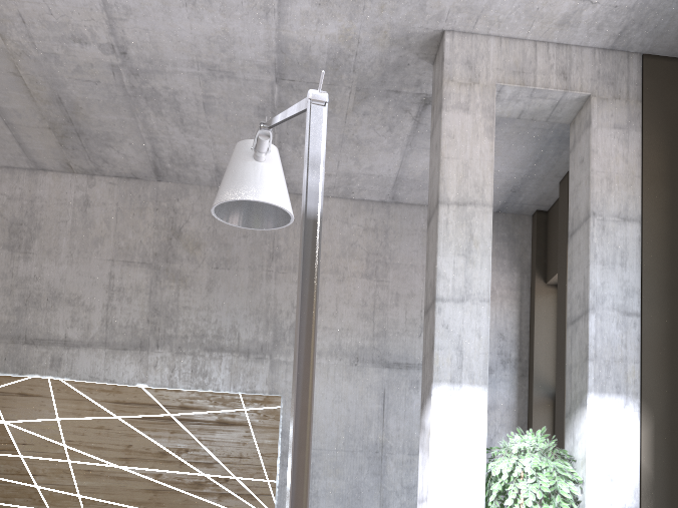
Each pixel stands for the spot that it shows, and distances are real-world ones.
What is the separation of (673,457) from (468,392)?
159 cm

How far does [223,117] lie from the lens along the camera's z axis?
8.61 m

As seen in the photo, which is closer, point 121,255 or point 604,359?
point 604,359

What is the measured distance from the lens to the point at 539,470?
5.93 meters

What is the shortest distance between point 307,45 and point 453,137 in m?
1.45

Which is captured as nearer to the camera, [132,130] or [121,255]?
[132,130]

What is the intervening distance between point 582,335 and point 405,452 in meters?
3.44

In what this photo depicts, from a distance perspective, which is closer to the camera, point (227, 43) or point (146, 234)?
point (227, 43)

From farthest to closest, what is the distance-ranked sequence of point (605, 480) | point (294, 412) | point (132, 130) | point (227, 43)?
point (132, 130) → point (227, 43) → point (605, 480) → point (294, 412)

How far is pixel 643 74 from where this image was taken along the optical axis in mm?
7042

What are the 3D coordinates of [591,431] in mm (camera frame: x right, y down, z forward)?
(1815, 1251, 6132)

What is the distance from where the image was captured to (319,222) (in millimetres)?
2891

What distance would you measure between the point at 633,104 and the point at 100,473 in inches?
241

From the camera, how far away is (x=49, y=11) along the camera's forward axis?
7223mm

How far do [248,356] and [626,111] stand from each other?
184 inches

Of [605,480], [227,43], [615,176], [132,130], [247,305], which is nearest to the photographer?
[605,480]

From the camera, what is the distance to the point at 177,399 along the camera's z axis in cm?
934

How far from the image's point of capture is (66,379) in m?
9.16

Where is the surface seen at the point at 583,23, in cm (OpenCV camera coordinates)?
(180, -166, 681)

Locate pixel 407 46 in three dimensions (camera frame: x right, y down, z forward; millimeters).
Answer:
(545, -1574, 7277)

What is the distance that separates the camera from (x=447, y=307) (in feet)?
20.8

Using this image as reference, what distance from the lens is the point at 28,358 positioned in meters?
9.41

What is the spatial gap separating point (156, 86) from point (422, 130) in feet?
7.83
